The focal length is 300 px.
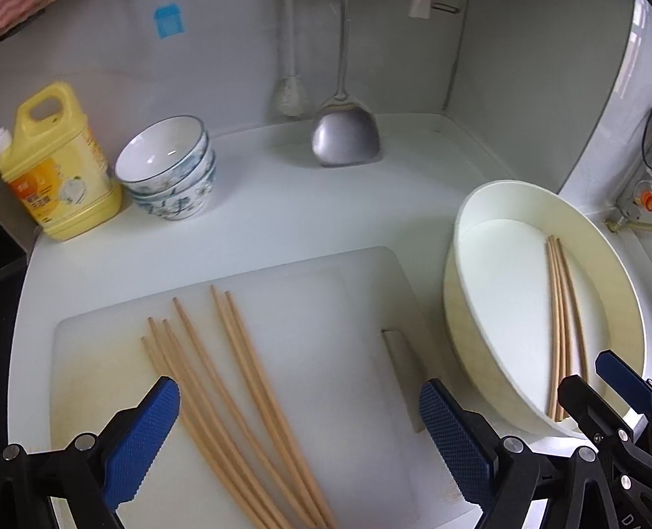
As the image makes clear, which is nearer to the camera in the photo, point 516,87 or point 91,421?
point 91,421

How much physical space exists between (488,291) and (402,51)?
0.37 m

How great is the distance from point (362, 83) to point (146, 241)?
0.39 meters

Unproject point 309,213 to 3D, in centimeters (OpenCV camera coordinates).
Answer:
(-2.0, -6.2, 36.3)

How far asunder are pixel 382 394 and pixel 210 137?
410 millimetres

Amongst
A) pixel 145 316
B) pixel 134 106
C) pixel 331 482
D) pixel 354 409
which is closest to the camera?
pixel 331 482

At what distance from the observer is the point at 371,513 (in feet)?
0.57

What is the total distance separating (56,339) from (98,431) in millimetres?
132

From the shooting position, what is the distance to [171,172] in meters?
0.27

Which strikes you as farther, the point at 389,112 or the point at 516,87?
the point at 389,112

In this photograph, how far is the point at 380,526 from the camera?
167 millimetres

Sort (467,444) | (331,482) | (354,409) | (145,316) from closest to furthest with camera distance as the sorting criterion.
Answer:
1. (467,444)
2. (331,482)
3. (354,409)
4. (145,316)

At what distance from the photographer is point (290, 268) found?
0.986 ft

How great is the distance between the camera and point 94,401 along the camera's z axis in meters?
0.20

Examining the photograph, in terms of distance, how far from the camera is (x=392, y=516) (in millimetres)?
172

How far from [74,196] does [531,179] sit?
0.63 metres

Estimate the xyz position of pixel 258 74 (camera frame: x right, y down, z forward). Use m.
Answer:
(-0.085, -0.268, 0.352)

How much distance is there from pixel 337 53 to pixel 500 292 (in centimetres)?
37.4

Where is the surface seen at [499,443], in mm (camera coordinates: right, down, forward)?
(52, 50, 66)

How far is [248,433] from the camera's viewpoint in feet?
0.67

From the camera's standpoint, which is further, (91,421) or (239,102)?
(239,102)

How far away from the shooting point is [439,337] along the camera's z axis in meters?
0.27

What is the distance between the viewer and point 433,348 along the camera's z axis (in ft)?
0.86
